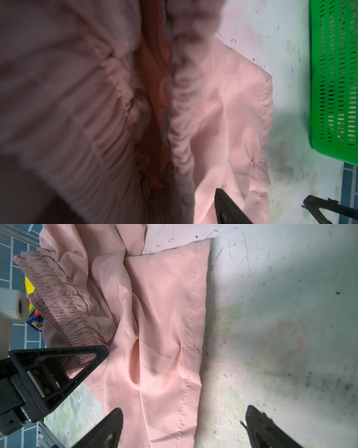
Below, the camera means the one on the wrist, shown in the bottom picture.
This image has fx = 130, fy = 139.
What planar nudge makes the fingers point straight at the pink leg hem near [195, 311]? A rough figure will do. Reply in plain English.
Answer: The lateral and vertical move bringing the gripper in line with the pink leg hem near [195, 311] is 2 cm to the right and 5 cm up.
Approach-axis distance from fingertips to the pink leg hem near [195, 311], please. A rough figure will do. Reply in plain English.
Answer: Moving straight along its axis, the tool tip reaches the level of the pink leg hem near [195, 311] after 10 cm.
